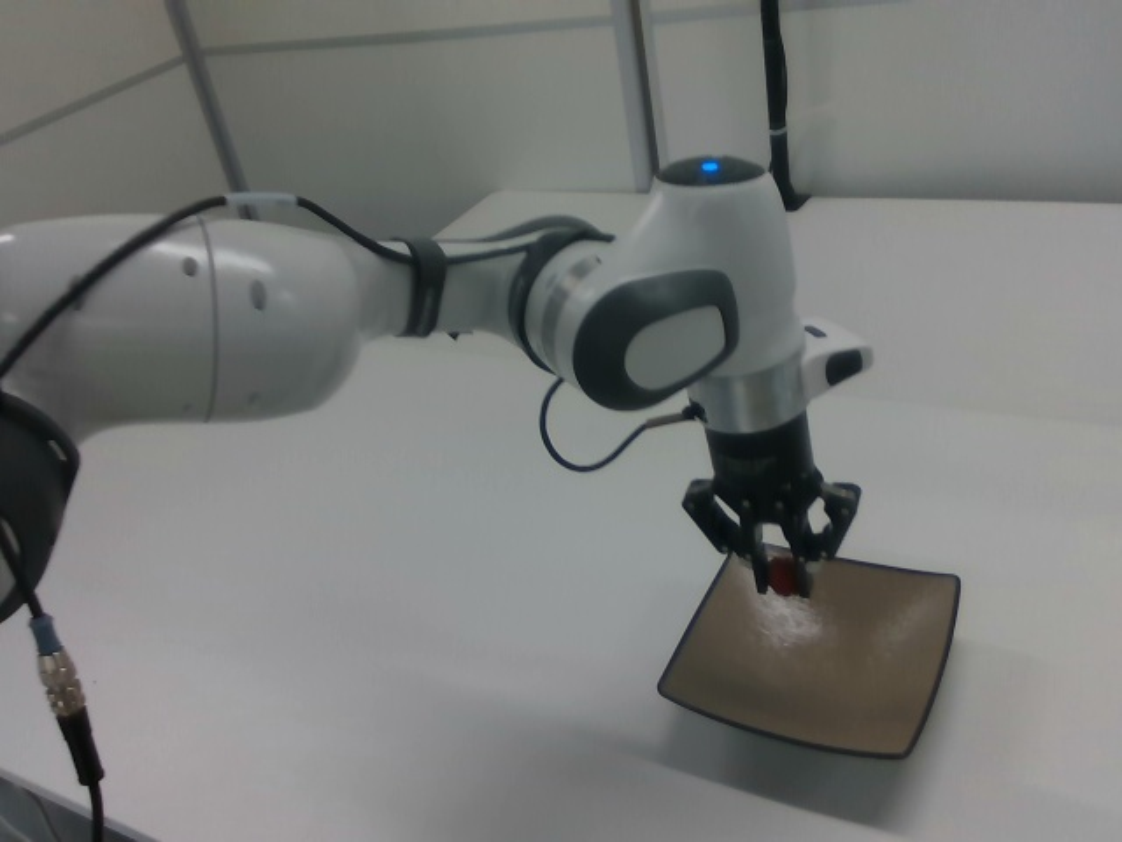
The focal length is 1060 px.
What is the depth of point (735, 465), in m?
0.760
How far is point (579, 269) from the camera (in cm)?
66.9
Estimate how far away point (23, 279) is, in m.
0.495
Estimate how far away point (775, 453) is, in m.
0.747
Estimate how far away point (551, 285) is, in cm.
67.9
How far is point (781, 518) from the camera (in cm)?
79.8
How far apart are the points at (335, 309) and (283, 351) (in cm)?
3.7
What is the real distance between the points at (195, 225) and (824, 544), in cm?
50.4
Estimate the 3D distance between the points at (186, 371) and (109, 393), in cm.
3.8
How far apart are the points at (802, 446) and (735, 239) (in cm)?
17.7
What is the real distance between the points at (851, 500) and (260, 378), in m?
0.443
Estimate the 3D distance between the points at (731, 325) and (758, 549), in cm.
24.3
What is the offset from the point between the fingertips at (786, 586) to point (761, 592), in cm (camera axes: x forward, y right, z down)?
-0.3, -2.0, 0.4
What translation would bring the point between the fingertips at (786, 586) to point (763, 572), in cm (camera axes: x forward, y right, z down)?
-0.6, -2.0, -1.2
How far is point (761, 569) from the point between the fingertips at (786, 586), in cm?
2.9
